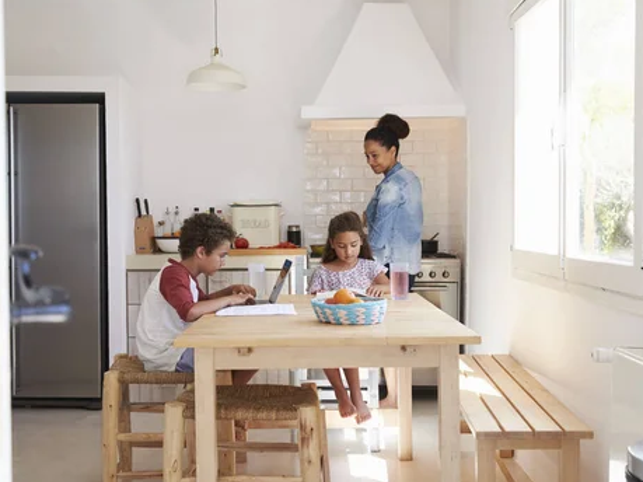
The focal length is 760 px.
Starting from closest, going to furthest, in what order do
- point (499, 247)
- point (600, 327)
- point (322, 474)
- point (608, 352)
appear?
point (608, 352) < point (600, 327) < point (322, 474) < point (499, 247)

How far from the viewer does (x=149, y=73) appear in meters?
5.29

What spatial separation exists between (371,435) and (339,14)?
298 cm

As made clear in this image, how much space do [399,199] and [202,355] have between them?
2.07m

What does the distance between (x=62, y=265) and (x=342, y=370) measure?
1838 mm

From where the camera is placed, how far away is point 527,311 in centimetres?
335

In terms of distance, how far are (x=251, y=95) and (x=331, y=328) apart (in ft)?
10.6

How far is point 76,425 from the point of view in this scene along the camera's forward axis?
4.30m

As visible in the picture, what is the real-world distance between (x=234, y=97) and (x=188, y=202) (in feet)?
2.65

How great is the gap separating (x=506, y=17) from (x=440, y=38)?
1.65m

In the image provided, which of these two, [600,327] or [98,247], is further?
[98,247]

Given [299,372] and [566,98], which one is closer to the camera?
[566,98]

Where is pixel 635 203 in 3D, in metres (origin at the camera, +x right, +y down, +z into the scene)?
(0.90, -0.11, 2.19)

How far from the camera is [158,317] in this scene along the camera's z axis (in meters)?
3.21

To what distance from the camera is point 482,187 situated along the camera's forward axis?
4.29 metres

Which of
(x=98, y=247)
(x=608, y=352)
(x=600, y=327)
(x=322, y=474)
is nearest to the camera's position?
(x=608, y=352)

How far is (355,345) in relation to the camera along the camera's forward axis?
7.43ft

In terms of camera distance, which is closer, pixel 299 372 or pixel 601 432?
pixel 601 432

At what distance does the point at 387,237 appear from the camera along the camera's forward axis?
4.27 metres

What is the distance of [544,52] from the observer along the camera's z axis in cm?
326

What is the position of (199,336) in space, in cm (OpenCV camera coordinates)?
(-36, 29, 225)

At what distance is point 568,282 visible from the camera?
276 cm

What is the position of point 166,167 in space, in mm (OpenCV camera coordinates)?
(-1094, -517, 5300)
